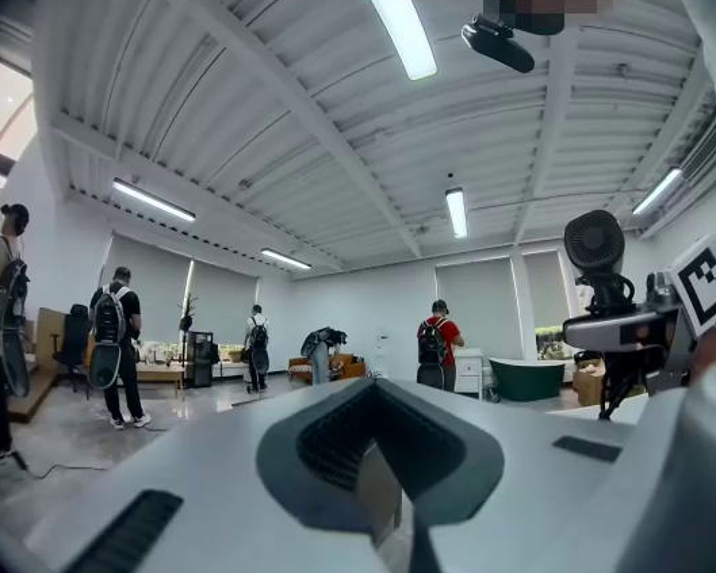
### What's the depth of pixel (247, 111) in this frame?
Looks like 129.1 cm.

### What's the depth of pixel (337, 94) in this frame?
Looks like 120.2 cm.

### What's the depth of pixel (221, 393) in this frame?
Looks like 301.2 cm.

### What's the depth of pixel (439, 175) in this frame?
Looks like 201.8 cm.

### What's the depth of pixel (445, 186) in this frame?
Looks like 218.4 cm.

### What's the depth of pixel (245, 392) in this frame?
Looks like 328.1 cm.

